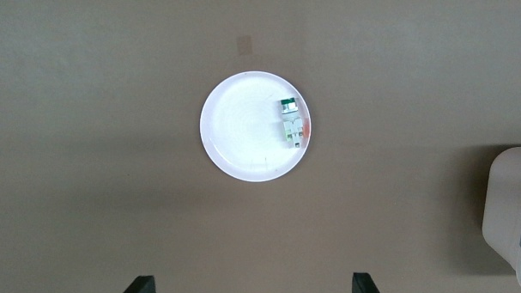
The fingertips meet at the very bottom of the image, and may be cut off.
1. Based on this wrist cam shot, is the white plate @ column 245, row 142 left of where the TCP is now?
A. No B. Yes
B
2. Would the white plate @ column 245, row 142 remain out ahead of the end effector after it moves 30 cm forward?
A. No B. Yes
B
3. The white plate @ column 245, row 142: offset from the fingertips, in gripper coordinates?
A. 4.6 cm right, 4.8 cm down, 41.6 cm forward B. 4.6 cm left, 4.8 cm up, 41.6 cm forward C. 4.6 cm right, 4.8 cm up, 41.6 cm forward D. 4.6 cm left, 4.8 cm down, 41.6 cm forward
B
